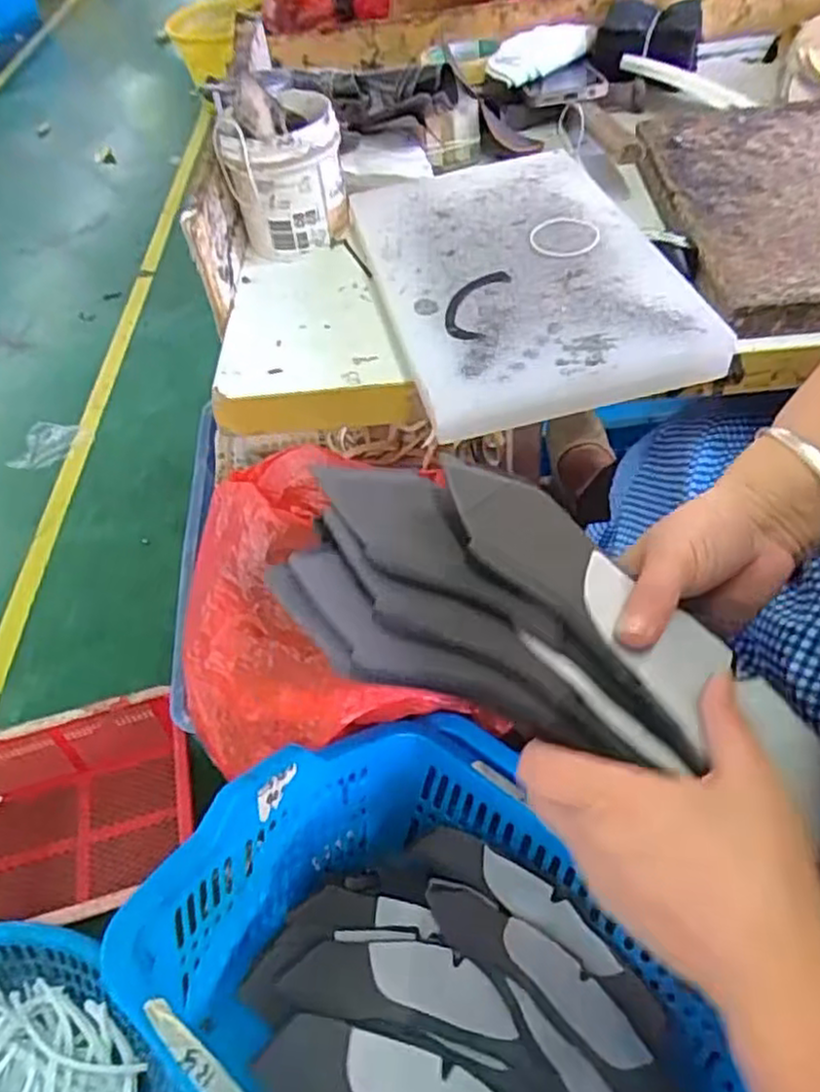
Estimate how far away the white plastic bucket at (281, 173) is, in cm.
59.7
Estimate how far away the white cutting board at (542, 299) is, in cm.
53.3
